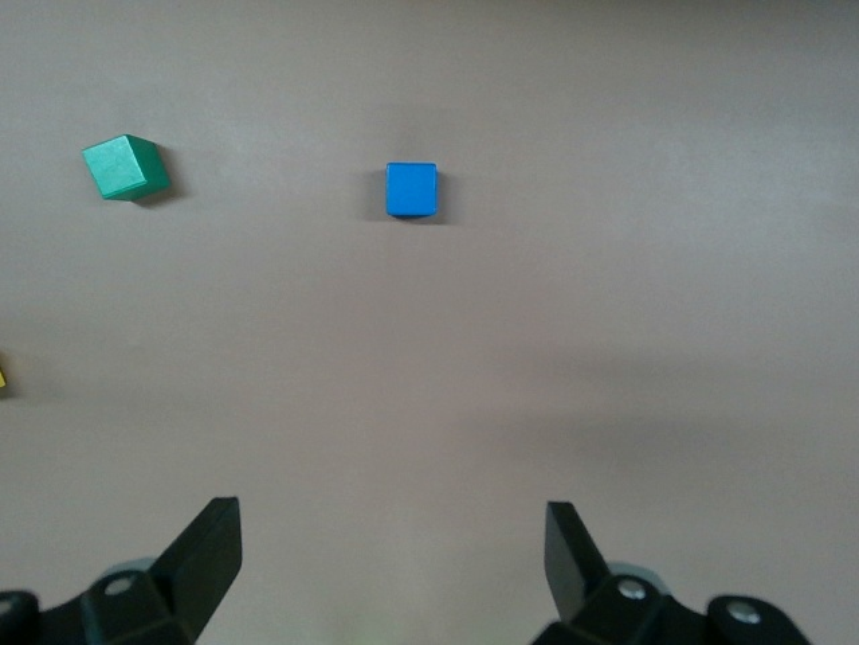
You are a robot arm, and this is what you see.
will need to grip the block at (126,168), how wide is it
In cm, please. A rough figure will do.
6 centimeters

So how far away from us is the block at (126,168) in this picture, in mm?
503 millimeters

